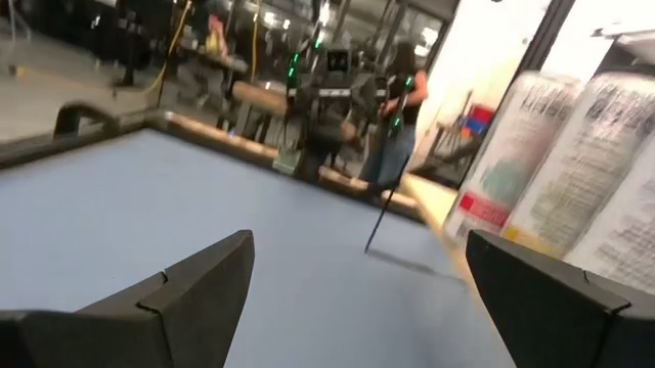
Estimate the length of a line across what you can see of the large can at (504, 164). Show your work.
True size ≈ 15.1 cm
Opposite edges: (464, 241), (552, 76)
Size in the image = √((552 − 464)² + (241 − 76)²) = 187 px
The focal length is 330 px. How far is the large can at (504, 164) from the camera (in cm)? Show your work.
Distance = focal length × true size ÷ size in the image = 330 × 15.1 ÷ 187 = 26.6 cm
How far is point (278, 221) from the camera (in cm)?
58.5
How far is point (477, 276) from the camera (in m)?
0.100
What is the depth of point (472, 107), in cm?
427.9
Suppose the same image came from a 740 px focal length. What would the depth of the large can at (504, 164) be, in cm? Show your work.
Distance = focal length × true size ÷ size in the image = 740 × 15.1 ÷ 187 = 59.8 cm
